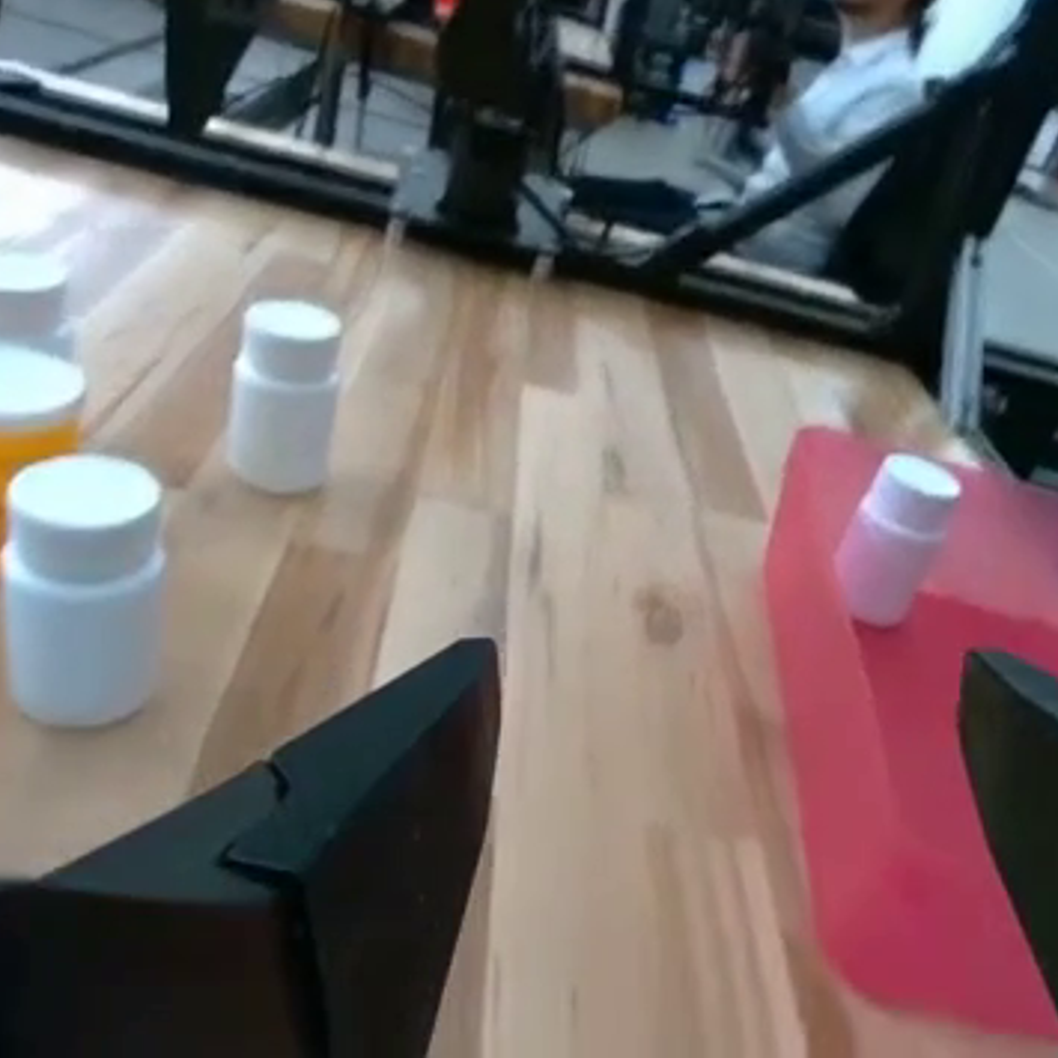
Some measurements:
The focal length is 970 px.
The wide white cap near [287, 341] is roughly 0.04 m across.
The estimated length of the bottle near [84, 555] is 0.08 m.
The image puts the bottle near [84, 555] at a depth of 0.25 m.
